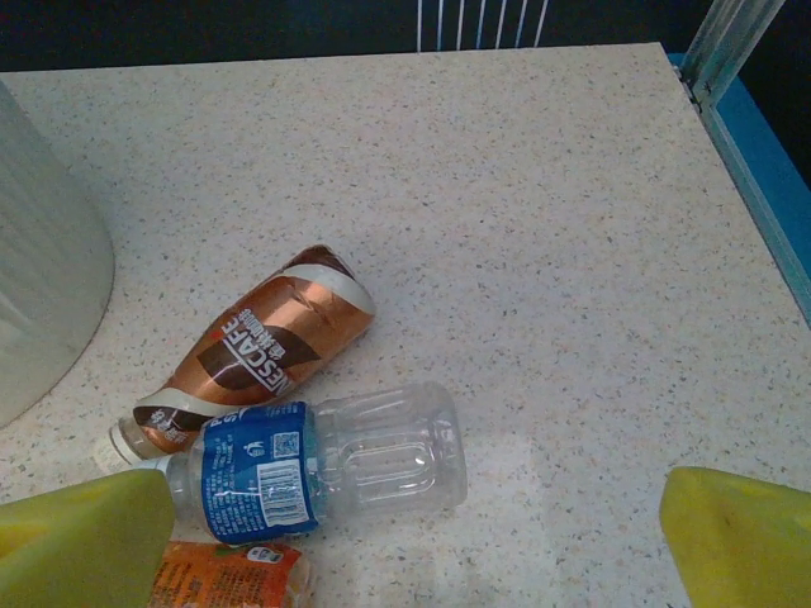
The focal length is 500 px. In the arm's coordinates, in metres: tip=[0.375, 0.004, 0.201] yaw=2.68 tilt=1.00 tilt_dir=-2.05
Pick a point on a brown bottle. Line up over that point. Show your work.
Brown bottle: pixel (260, 348)
Where the gripper would land: (409, 563)
Offset right in the picture ≈ -0.076 m
Offset up in the picture ≈ 0.096 m
Picture right, in the arm's axes = (cos(yaw), sin(yaw)) = (cos(2.68), sin(2.68)) = (-0.895, 0.445)
Picture up, in the arm's axes = (-sin(yaw), cos(yaw)) = (-0.445, -0.895)
Move = offset right × picture right + offset up × picture up = -0.076 × (-0.895, 0.445) + 0.096 × (-0.445, -0.895) = (0.025, -0.120) m
New position = tip + move = (0.375, 0.004) + (0.025, -0.120) = (0.400, -0.116) m
Length of the move = √(0.025² + (-0.120)²) = 0.123 m
Lined up to begin with (within 0.02 m)? 0.123 ≥ 0.02, so no
